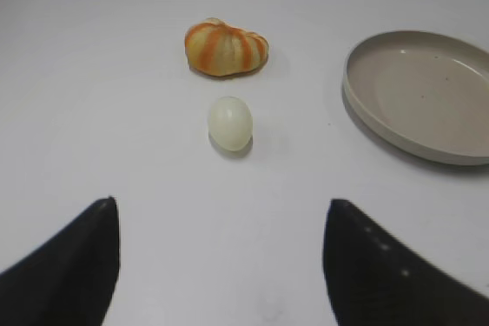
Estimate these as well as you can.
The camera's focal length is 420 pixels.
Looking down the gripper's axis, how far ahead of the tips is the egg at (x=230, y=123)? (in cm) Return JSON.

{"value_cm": 30}

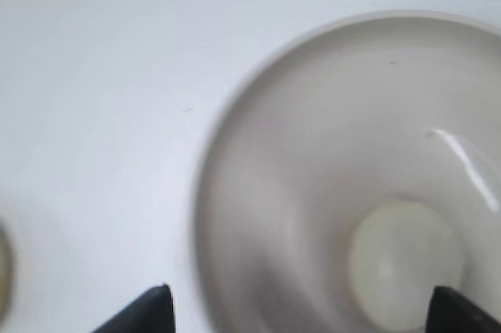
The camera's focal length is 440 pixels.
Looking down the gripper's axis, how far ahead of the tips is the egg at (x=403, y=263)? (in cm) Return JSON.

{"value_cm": 10}

